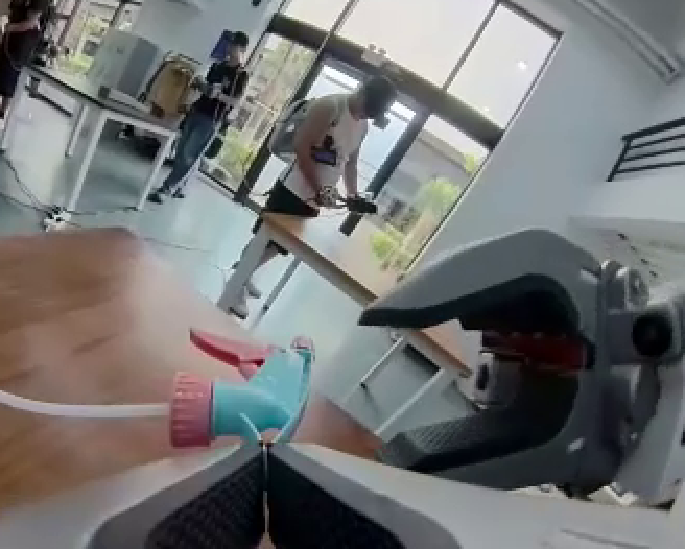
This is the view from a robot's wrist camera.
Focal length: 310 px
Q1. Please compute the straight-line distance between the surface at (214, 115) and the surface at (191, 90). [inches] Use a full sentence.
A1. The 3D distance between the surface at (214, 115) and the surface at (191, 90) comes to 35 inches.

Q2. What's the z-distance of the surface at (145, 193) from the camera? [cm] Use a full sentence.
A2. The camera is separated from the surface at (145, 193) by 219 centimetres.

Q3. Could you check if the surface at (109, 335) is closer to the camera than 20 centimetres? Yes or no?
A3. No

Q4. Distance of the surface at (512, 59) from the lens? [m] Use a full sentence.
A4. The surface at (512, 59) appears at a camera distance of 3.52 metres.

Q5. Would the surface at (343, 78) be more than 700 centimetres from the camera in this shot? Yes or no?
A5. No

